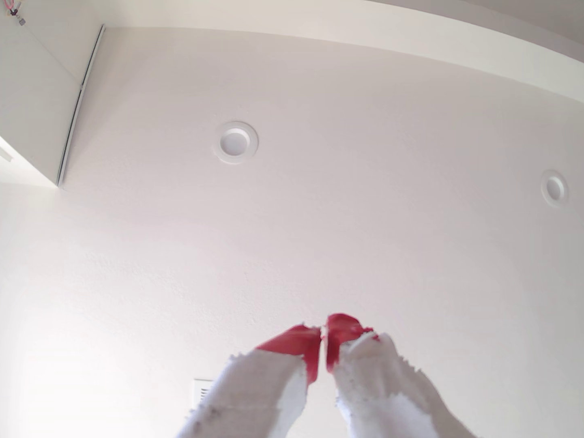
The spot at <441, 213> is how far from the camera in metres?
1.88
The spot at <439, 24> is how far from the camera in metres?
1.87
The spot at <152, 110> is how far from the camera in metres?
1.93
The spot at <436, 308> is how far from the camera in metres?
1.78
The spot at <77, 63> is how far from the camera in metres?
1.84
The spot at <395, 98> is how far from the camera in metres?
2.00
